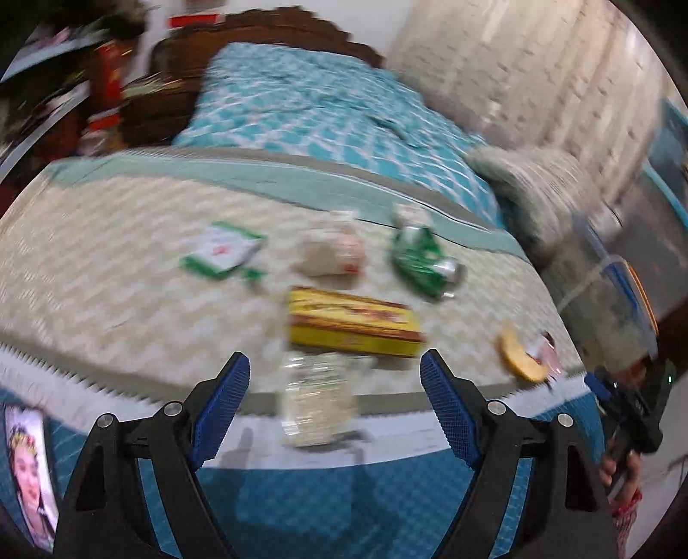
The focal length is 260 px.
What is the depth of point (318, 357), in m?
0.23
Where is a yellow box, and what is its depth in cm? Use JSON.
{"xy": [323, 319], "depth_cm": 22.6}
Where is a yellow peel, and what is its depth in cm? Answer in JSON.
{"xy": [521, 363], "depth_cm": 28.1}
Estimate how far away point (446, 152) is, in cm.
79.7
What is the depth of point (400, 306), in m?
0.26
